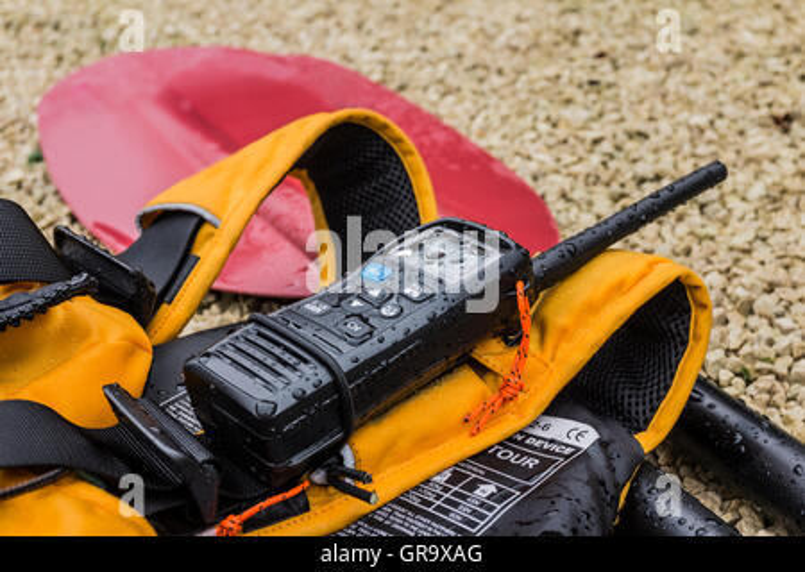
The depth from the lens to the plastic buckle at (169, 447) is 50.1 centimeters.
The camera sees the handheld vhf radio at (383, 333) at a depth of 53.4 centimeters.
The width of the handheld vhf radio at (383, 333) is 5.5 centimeters.
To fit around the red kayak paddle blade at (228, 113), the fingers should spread 17.6 centimeters.
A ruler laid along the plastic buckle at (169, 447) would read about 6.4 centimeters.
